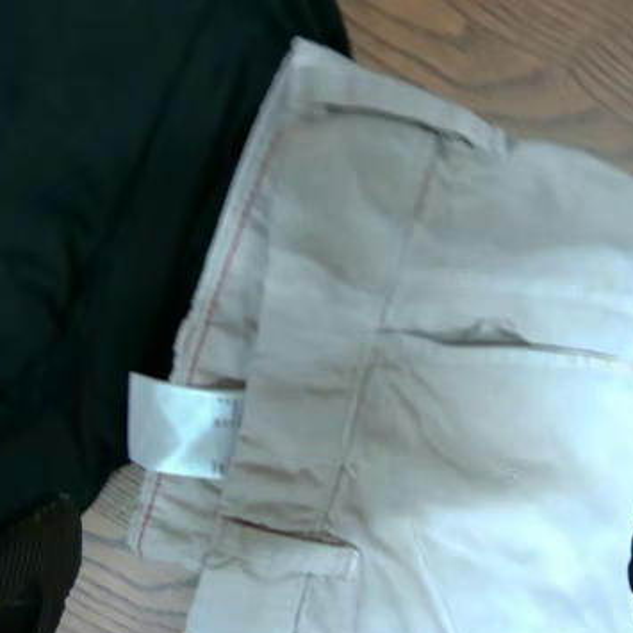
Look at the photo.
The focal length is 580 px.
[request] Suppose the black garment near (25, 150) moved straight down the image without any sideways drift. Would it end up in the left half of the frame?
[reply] Yes.
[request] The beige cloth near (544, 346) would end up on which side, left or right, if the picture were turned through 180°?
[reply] Left.
